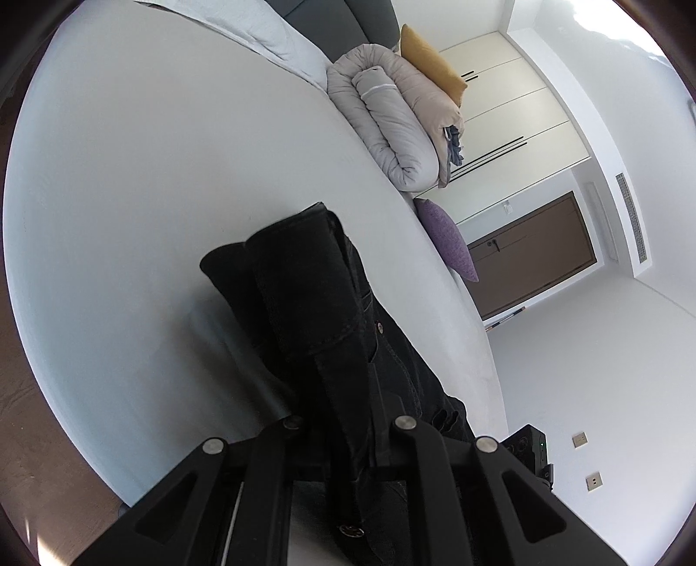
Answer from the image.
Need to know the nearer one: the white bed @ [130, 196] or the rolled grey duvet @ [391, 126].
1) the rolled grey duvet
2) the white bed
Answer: 2
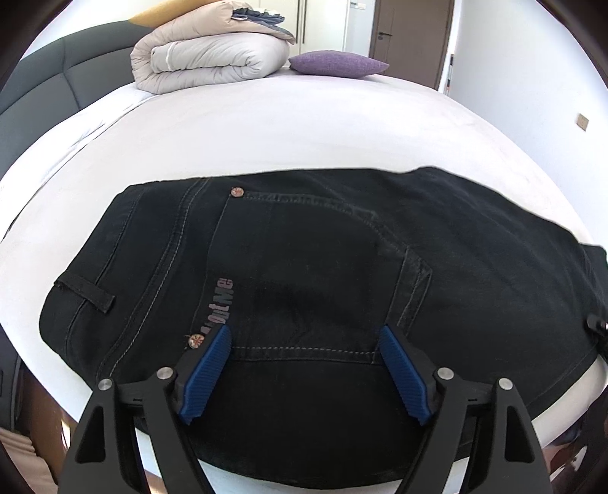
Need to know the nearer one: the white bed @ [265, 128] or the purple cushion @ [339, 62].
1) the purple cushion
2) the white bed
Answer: 2
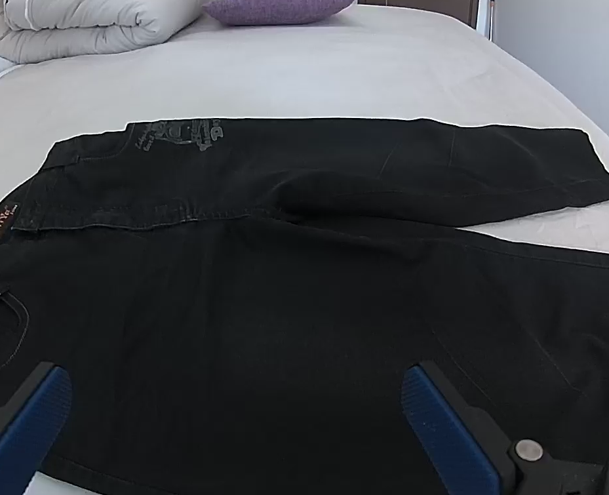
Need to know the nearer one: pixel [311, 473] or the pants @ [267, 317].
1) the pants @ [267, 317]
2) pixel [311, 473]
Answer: 2
